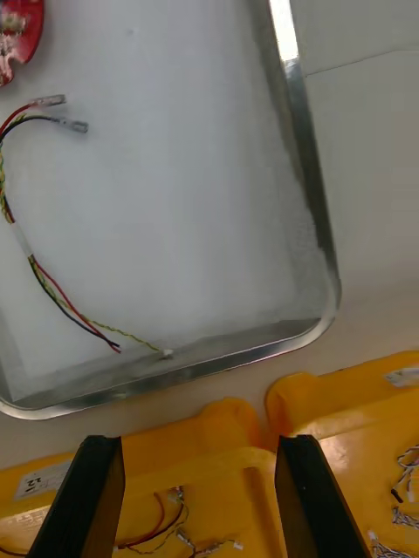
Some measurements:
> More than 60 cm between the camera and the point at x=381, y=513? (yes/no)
No.
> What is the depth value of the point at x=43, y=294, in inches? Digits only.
9.6
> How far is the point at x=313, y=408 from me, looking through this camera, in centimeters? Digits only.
23.2
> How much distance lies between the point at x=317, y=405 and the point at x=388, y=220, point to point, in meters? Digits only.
0.145
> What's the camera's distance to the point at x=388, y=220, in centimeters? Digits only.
25.3
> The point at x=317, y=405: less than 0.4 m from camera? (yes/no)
Yes.
